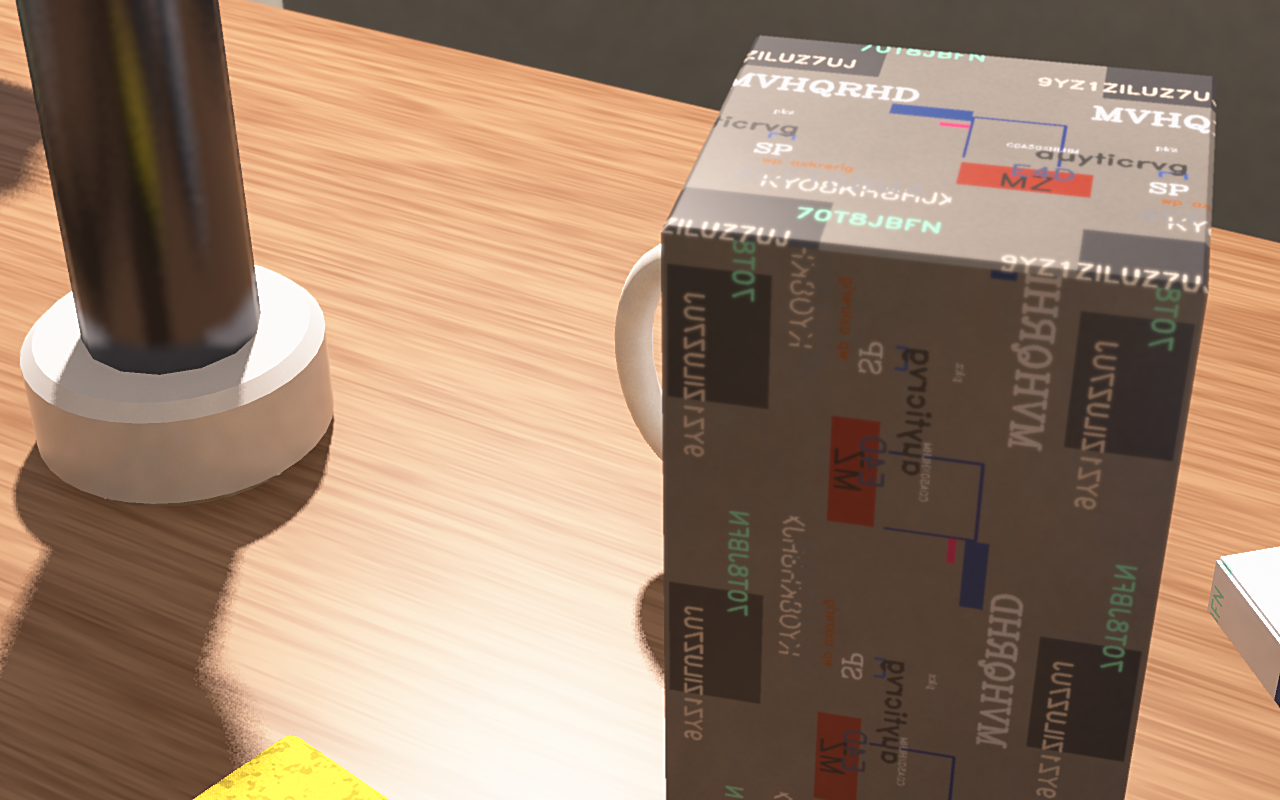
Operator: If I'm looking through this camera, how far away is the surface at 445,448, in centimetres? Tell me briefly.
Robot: The surface at 445,448 sits about 59.6 centimeters away.
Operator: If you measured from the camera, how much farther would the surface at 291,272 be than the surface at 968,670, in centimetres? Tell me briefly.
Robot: Looks like 37.9 centimeters.
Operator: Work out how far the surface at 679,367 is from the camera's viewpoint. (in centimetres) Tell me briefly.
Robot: 28.5 centimeters from the camera.
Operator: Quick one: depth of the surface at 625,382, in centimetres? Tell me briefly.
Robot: Somewhere near 53.7 centimeters.
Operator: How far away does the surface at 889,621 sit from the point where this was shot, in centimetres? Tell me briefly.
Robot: Roughly 30.0 centimeters from the viewpoint.
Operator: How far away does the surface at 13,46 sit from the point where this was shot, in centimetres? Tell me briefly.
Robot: Somewhere near 83.4 centimeters.
